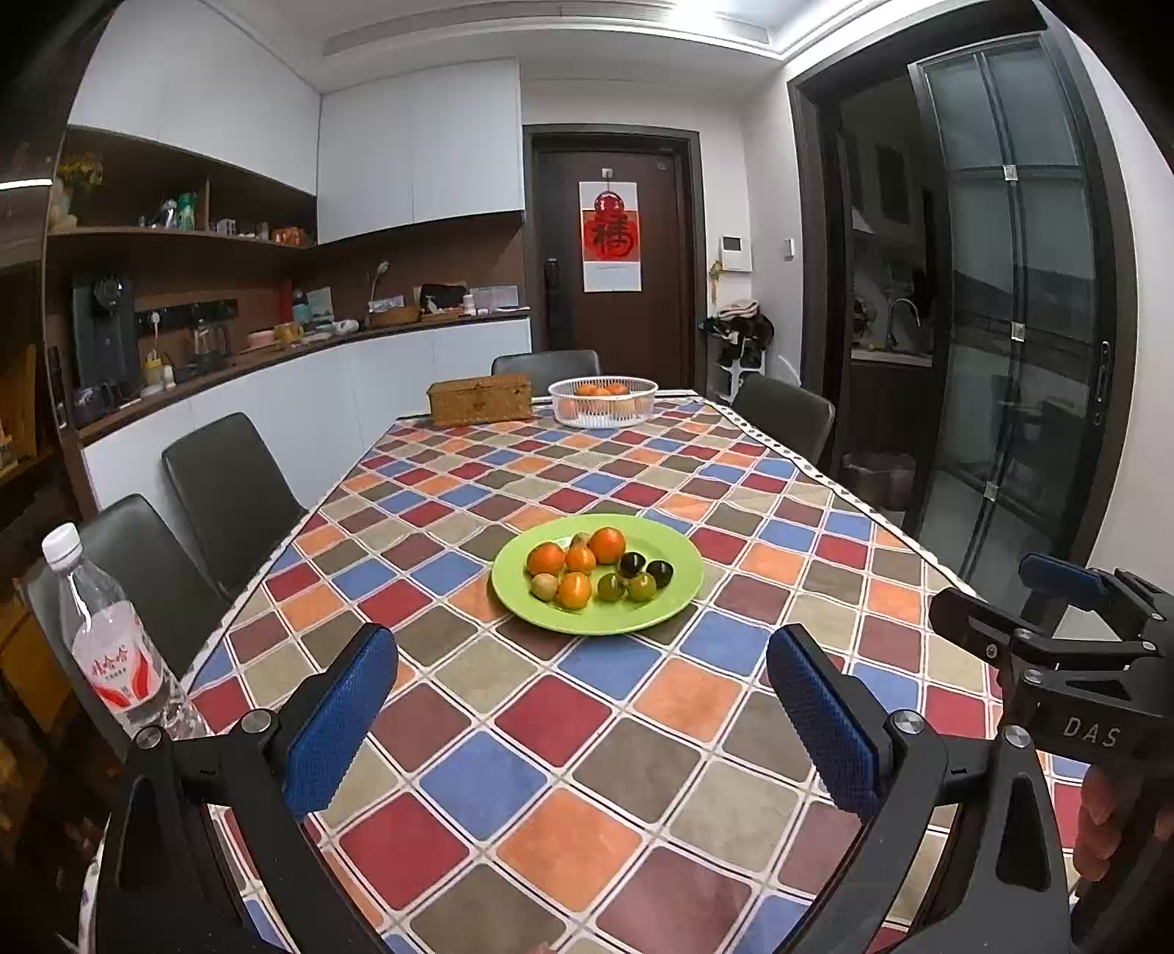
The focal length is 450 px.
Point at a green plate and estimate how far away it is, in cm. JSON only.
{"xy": [650, 538], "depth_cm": 52.2}
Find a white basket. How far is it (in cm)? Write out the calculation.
Pixel: (629, 409)
Edges: (552, 402), (654, 402)
Size in the image = 654 - 552 = 102 px
Real size ≈ 23.1 cm
Depth = focal length * real size / size in the image = 450 * 23.1 / 102 = 101.9 cm
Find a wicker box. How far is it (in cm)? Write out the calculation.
Pixel: (499, 395)
Edges: (430, 405), (530, 395)
Size in the image = sqrt((530 - 430)^2 + (405 - 395)^2) = 100 px
Real size ≈ 25.0 cm
Depth = focal length * real size / size in the image = 450 * 25.0 / 100 = 112.5 cm
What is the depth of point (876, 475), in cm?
195.7
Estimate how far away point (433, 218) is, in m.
1.682
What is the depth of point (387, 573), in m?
0.499
